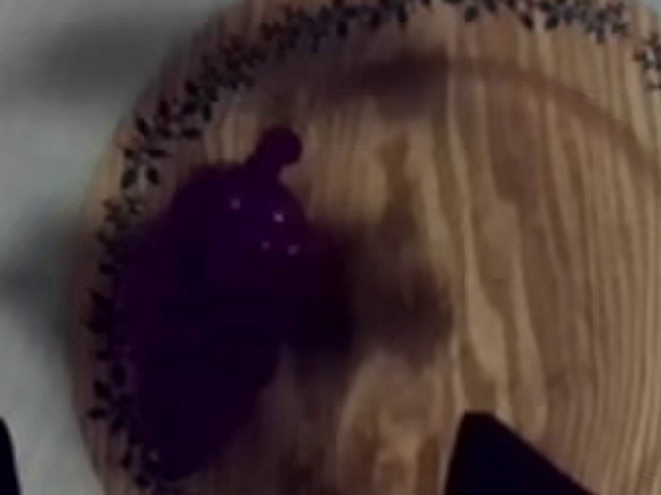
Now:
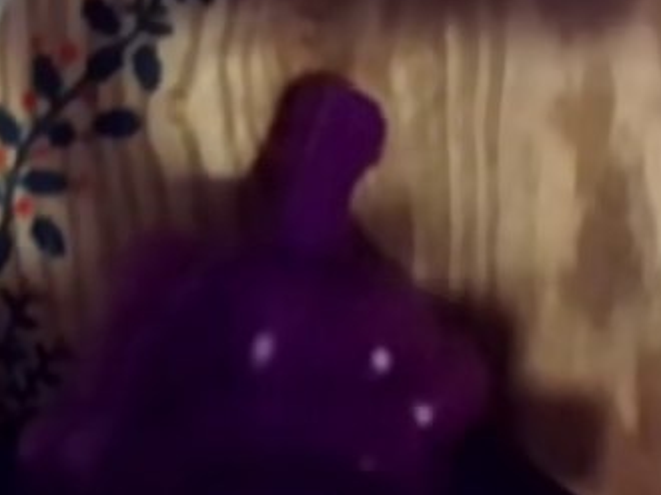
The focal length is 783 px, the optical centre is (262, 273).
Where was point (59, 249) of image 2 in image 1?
[156, 183]
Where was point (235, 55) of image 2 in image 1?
[243, 112]
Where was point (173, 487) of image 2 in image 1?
[190, 248]
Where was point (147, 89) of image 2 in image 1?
[206, 121]
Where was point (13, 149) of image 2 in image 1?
[144, 137]
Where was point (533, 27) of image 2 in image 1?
[373, 114]
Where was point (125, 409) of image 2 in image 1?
[178, 219]
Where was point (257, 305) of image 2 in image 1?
[232, 187]
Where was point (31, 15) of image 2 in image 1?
[162, 82]
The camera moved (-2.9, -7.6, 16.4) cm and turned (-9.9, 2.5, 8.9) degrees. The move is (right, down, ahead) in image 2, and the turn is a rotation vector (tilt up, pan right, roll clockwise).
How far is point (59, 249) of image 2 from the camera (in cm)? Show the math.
In image 1: (156, 183)
Lens distortion: small
With the camera's turn undone = (156, 183) rotated by (9.9, -2.5, -8.9) degrees = (93, 62)
Shift in y = 62 − 249 = -187 px
Pixels from centre = 62 − 273 = -211 px
Depth = (focal length × move down − pixels from centre × move ahead) ÷ shift = (783 × (-7.6) − (-211) × 16.4) ÷ (-187) = (-5950.8 − (-3460.4)) ÷ (-187) = -2490.4 ÷ (-187) = 13.3 cm
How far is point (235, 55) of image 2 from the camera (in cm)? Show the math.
In image 1: (243, 112)
Lens distortion: too large to triangulate
Depth by eye ≈ 12.5 cm
